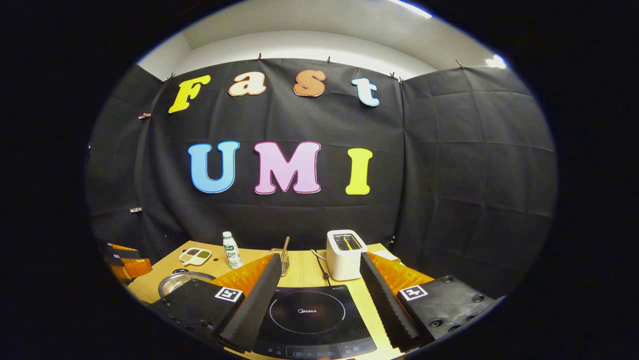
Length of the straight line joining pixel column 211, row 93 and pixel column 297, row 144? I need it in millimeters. 745 mm
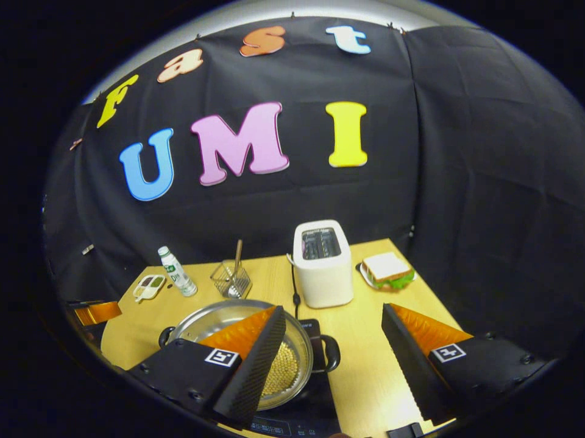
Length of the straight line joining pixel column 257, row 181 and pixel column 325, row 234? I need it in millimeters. 406 mm
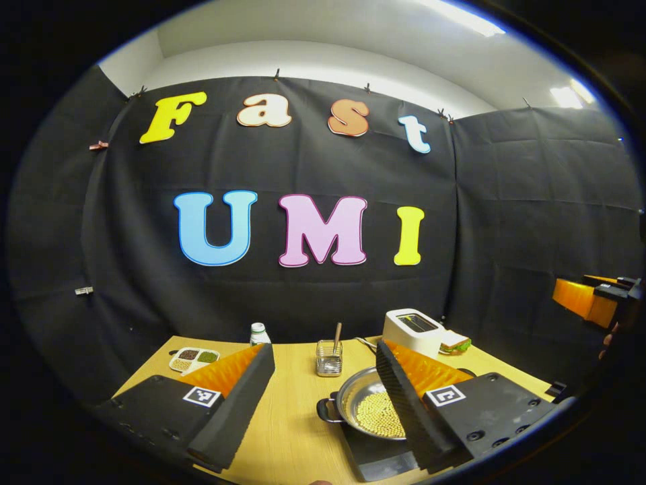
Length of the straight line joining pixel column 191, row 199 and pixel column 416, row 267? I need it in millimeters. 1017 mm
